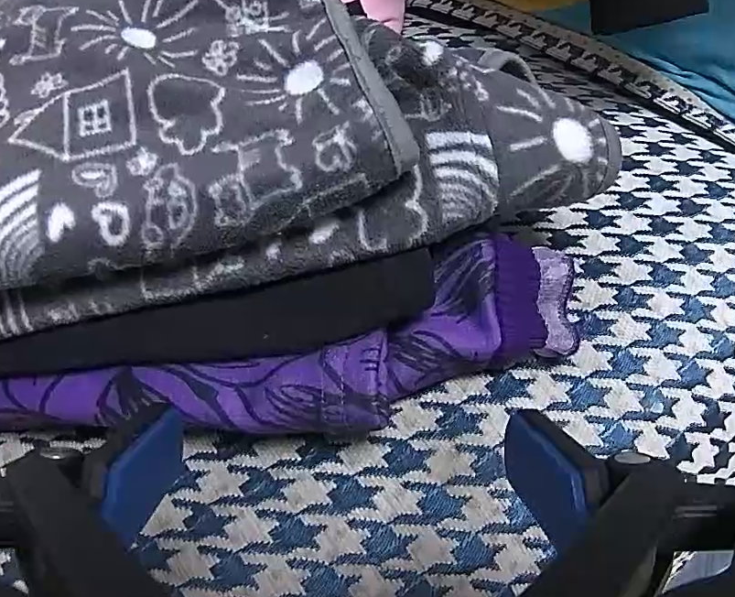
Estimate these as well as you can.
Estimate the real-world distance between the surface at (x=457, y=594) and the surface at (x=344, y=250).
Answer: around 0.127 m
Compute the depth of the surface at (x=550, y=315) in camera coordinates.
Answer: around 0.257 m
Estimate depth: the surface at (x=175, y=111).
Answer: around 0.237 m
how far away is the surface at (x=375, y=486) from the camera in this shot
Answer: around 0.243 m
